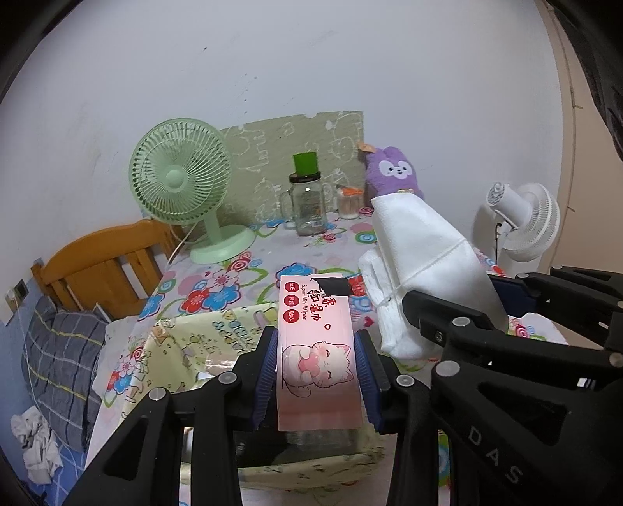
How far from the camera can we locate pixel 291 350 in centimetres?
11.4

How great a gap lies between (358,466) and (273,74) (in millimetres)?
706

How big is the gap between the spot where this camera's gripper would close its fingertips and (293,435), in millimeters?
79

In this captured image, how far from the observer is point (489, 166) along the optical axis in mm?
628

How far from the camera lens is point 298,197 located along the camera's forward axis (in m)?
0.504

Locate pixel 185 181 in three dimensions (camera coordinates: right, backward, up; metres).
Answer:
(-0.229, -0.361, 0.162)

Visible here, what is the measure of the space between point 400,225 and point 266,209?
1.908 ft

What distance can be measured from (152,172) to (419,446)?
48.6 cm

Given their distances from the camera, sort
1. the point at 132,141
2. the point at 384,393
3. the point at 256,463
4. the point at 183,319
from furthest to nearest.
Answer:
the point at 132,141 → the point at 183,319 → the point at 256,463 → the point at 384,393

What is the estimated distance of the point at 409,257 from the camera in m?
0.114

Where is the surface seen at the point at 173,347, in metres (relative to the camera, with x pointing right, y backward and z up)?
(-0.152, -0.220, -0.082)

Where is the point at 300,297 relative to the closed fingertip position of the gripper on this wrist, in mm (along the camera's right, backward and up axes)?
(-7, -5, 20)

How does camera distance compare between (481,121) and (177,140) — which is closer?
(177,140)

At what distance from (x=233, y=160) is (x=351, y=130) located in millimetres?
324

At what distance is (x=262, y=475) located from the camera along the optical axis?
95mm

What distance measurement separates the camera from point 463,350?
0.066 meters

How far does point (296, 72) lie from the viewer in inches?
17.56

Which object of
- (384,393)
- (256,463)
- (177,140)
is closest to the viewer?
(384,393)

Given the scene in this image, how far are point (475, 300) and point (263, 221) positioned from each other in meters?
0.628

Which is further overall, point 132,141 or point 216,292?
point 132,141

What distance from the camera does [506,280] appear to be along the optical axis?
0.299 ft

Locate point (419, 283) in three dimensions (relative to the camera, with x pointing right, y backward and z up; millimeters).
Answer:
(53, -112, -5)

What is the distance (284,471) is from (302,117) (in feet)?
2.166

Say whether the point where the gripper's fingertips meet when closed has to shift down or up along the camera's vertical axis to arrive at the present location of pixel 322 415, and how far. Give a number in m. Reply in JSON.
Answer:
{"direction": "down", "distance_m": 0.031}

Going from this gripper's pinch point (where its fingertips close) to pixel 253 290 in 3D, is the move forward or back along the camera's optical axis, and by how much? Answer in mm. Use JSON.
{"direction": "forward", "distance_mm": 277}

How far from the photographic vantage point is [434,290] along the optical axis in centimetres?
10.8
